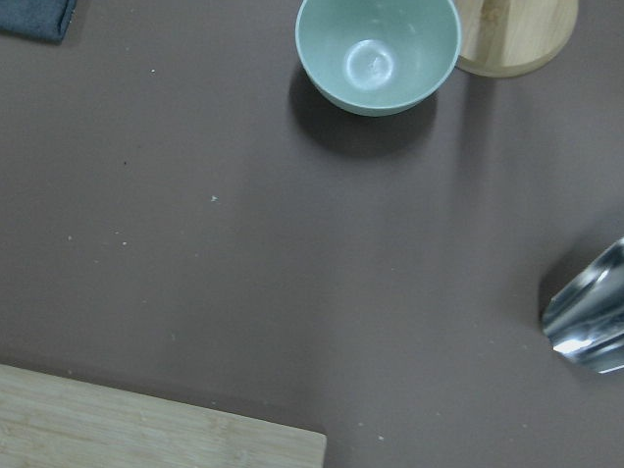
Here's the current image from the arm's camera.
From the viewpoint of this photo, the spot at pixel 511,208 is 39.8 cm away.
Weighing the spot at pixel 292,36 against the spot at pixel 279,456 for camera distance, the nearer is the spot at pixel 279,456.
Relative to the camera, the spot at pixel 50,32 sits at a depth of 42.8 cm.
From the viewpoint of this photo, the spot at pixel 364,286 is 39.3 cm away.
